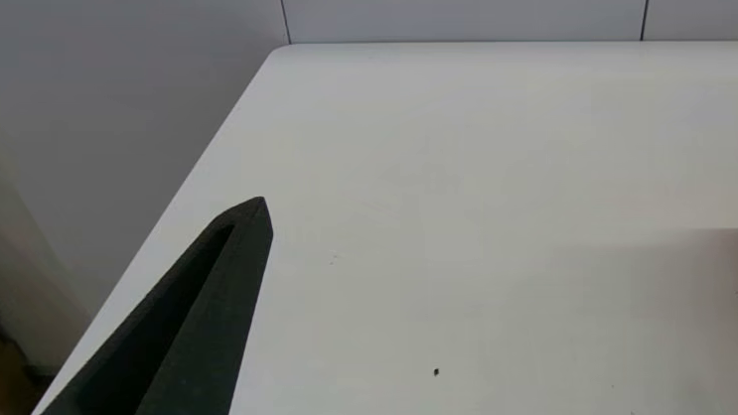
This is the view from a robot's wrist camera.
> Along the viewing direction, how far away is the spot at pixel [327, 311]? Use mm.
408 mm.
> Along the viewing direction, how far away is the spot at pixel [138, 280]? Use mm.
446 mm.
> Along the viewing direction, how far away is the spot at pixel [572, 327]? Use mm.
371 mm.
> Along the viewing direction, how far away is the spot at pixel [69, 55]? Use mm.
809 mm.
